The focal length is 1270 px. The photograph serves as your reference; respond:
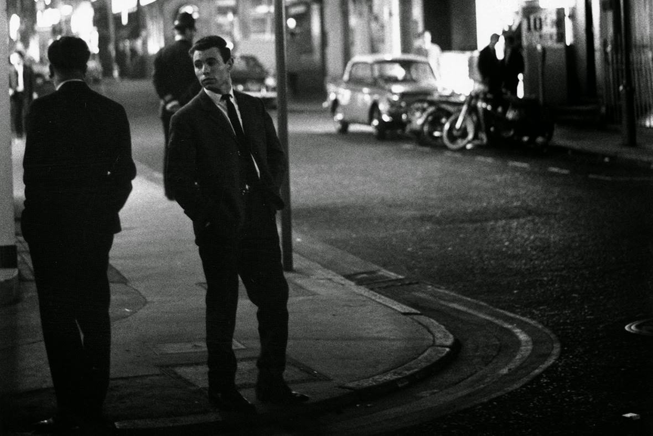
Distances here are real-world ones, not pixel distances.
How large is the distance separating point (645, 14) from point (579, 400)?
16868 mm

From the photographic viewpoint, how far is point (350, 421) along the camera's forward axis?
612cm

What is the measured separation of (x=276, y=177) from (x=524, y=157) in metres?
13.1

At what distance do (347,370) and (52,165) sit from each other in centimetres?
201

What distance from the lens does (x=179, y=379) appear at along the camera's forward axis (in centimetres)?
668

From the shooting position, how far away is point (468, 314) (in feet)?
28.4

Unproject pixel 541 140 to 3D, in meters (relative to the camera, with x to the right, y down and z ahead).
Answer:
(3.48, -1.24, 20.59)

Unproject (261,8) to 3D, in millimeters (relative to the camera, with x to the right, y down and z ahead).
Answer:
(-2742, -8843, 53656)

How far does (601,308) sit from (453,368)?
1708 millimetres

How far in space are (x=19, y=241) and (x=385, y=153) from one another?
9275 millimetres

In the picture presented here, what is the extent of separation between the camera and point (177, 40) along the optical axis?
518 inches

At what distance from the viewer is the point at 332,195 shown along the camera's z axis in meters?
15.2

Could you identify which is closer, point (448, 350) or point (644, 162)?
point (448, 350)

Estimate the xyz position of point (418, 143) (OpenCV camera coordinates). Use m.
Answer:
(1.56, -1.27, 21.64)

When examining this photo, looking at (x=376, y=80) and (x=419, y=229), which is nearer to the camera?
(x=419, y=229)

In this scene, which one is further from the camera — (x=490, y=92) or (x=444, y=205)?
(x=490, y=92)

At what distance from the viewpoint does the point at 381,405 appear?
640cm

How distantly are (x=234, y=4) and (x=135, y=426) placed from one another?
50383 mm

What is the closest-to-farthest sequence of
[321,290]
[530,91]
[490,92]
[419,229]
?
[321,290], [419,229], [490,92], [530,91]

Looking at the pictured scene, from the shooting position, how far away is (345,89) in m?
25.2

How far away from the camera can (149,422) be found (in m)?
5.89

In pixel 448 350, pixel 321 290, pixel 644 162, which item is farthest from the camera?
pixel 644 162

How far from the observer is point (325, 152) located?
21125mm
